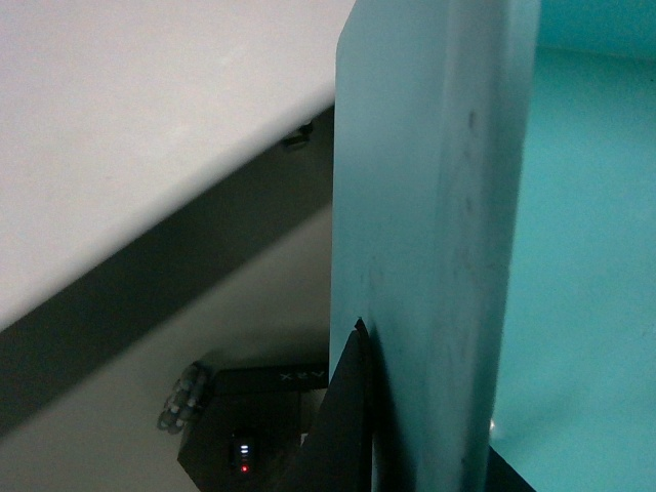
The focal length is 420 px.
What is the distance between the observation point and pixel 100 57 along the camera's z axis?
10.39 inches

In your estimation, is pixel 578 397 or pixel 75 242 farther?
pixel 75 242

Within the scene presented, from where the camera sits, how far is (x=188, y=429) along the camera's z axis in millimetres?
854

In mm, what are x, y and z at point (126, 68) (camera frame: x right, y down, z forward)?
(-137, -122, 267)

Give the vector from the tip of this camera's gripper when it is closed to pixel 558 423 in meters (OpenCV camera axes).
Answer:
(0.084, 0.049, 0.074)

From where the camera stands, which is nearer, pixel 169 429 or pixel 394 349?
pixel 394 349

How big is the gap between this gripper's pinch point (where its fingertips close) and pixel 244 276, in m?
0.88

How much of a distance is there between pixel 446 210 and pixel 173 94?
10.29 inches

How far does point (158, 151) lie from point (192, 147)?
2.2cm

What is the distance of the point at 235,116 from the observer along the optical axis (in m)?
0.27

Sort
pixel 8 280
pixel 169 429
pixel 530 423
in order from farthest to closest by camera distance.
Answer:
pixel 169 429, pixel 8 280, pixel 530 423

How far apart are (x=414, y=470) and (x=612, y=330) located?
0.15m

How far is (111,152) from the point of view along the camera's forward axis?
0.27 metres

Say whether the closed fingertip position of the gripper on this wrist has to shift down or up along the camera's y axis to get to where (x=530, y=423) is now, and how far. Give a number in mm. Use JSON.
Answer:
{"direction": "down", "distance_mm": 48}

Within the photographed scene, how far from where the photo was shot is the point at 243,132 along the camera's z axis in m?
0.27

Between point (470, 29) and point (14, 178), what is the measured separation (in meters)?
0.30

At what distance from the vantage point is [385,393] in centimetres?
7.8

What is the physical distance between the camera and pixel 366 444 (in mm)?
73

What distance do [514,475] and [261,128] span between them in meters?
0.25

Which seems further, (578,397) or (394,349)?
(578,397)

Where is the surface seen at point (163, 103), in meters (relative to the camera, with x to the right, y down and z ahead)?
(-0.113, -0.100, 0.269)

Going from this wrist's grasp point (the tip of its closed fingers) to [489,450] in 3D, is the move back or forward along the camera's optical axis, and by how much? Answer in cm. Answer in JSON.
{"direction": "back", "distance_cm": 4.1}

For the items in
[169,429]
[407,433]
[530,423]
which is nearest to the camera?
[407,433]

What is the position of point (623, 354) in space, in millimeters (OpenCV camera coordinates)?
(123, 42, 177)

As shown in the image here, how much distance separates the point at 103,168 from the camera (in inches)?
10.39

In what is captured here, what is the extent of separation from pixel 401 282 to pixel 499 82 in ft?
0.14

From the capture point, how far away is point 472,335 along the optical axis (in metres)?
0.05
